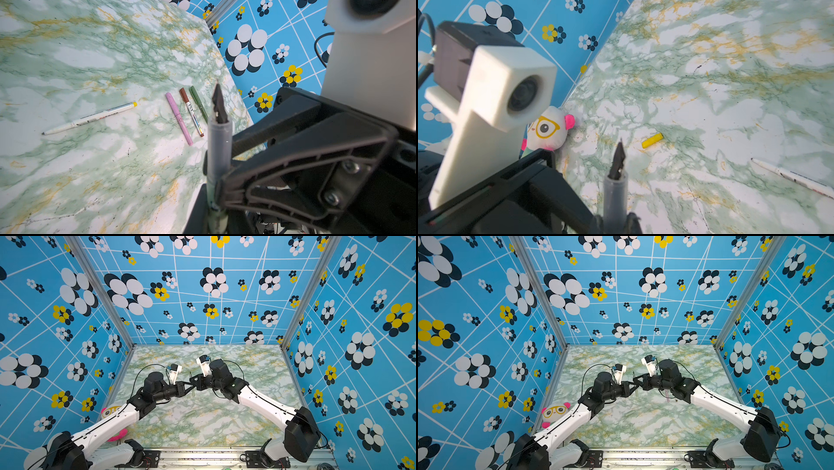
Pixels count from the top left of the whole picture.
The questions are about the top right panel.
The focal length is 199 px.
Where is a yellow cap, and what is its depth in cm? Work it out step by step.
Pixel: (652, 140)
Edges: (642, 145), (662, 135)
Size in the image = sqrt((662 - 642)^2 + (145 - 135)^2) = 22 px
Real size ≈ 4.1 cm
Depth = focal length * real size / size in the image = 199 * 4.1 / 22 = 37.1 cm
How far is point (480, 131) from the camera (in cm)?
9.4
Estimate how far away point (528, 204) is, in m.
0.121
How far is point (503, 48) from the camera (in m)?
0.086
